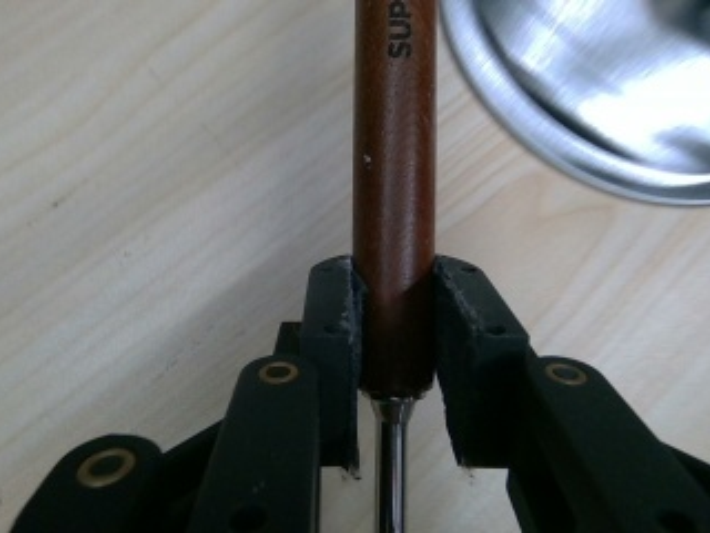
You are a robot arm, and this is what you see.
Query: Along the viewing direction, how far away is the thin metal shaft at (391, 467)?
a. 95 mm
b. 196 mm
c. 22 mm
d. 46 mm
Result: a.
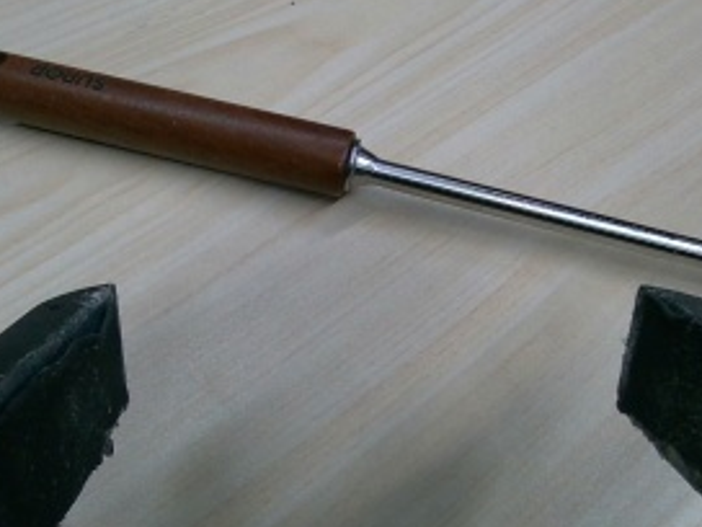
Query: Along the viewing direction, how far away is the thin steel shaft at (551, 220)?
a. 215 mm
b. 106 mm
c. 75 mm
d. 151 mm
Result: d.
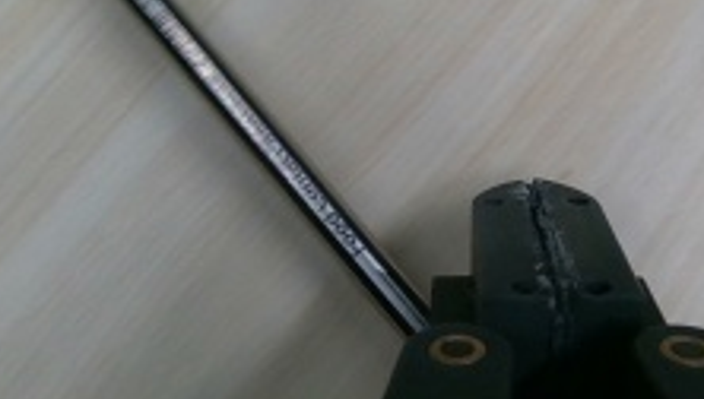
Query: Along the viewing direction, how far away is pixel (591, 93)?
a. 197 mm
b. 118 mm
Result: b.
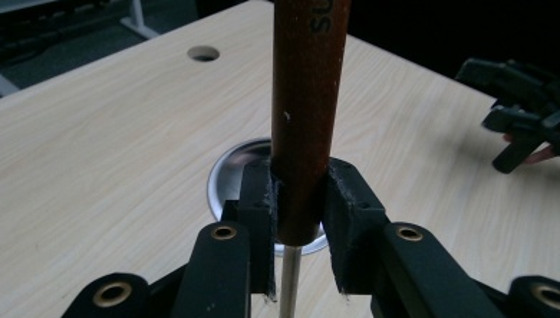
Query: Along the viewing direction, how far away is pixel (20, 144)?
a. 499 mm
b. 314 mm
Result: b.
